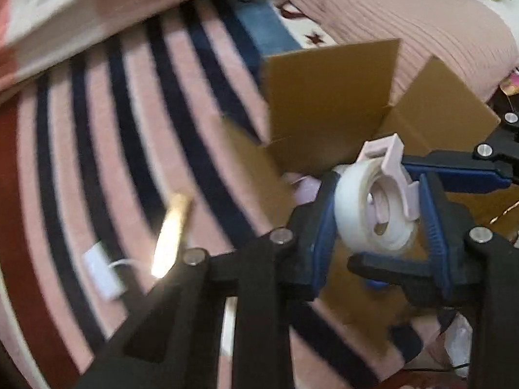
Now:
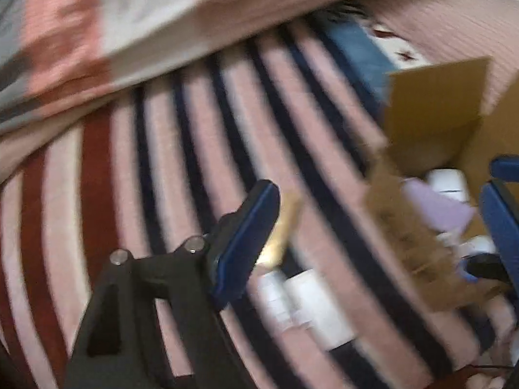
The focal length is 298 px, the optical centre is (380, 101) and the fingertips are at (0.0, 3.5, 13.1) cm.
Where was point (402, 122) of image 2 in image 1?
[289, 111]
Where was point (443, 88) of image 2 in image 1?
[341, 71]
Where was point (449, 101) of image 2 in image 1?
[350, 87]
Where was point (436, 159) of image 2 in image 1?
[338, 153]
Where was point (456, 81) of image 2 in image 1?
[357, 65]
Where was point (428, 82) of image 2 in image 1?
[321, 64]
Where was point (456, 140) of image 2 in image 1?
[363, 132]
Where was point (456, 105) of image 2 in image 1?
[358, 91]
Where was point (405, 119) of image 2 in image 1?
[292, 108]
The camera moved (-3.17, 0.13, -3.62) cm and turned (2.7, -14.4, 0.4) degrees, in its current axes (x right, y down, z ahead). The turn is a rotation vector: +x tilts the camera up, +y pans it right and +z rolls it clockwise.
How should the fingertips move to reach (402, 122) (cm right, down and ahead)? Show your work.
Match in image 1: (289, 111)
Lens distortion: too large to triangulate
Depth ≈ 26.2 cm
Right of the camera = (x - centre x) * depth / focal length = (402 - 380) * 26.2 / 298 = 1.9 cm
Down from the camera = (y - centre y) * depth / focal length = (122 - 101) * 26.2 / 298 = 1.8 cm
Offset = (right, down, depth) - fingertips = (1.9, 1.8, 26.2) - (0.0, 3.5, 13.1) = (1.9, -1.7, 13.1) cm
Between the fingers? no
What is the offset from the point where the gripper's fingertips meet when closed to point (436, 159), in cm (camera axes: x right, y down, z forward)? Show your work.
Match in image 1: (338, 153)
Lens distortion: too large to triangulate
Depth ≈ 34.4 cm
Right of the camera ≈ 6.6 cm
Down from the camera ≈ 6.9 cm
Offset = (right, down, depth) - fingertips = (6.6, 6.9, 34.4) - (0.0, 3.5, 13.1) = (6.6, 3.4, 21.3) cm
Between the fingers? no
